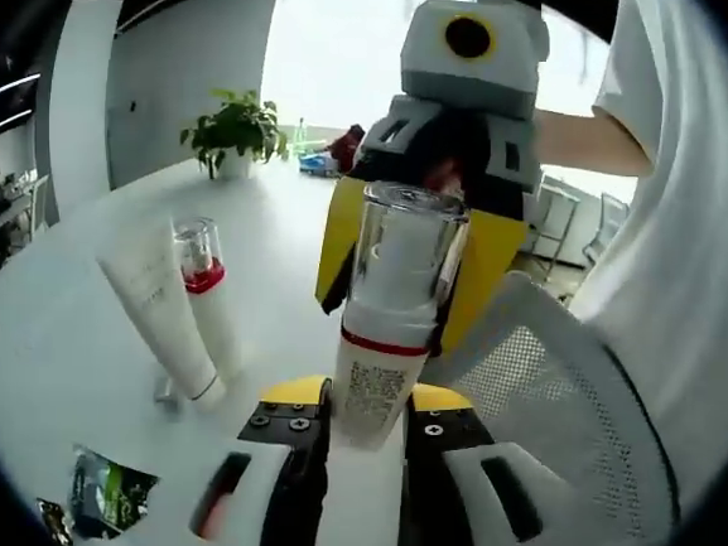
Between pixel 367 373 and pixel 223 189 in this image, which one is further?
pixel 223 189

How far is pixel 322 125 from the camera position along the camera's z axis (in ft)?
6.807

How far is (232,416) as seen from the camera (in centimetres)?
20.8

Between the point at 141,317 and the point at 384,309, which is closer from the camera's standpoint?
the point at 384,309

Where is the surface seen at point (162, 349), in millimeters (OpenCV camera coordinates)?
(-145, 57, 146)

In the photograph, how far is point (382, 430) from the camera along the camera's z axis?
0.310ft

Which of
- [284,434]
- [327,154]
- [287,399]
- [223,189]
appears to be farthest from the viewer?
[327,154]

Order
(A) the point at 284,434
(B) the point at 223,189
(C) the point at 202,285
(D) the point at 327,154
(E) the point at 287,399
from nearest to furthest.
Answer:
(A) the point at 284,434
(E) the point at 287,399
(C) the point at 202,285
(B) the point at 223,189
(D) the point at 327,154

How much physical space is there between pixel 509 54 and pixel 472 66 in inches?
0.87

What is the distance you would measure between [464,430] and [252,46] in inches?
111.54

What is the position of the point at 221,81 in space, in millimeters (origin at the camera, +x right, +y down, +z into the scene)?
(-1378, -1820, 1790)

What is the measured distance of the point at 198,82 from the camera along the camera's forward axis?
69.42 inches

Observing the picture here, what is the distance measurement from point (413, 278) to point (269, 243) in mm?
473

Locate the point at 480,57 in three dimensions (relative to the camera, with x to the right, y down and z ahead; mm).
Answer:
(59, -109, 93)

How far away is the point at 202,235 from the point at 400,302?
0.174m

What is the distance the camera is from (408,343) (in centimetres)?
7.1

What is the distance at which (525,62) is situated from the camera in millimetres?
84

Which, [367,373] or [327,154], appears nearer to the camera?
[367,373]

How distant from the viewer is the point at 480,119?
0.387 feet

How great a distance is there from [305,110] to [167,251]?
2.375 meters

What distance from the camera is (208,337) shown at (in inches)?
7.88

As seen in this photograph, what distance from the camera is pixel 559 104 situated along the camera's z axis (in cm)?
161.0

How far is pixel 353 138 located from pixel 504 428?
3.804 ft
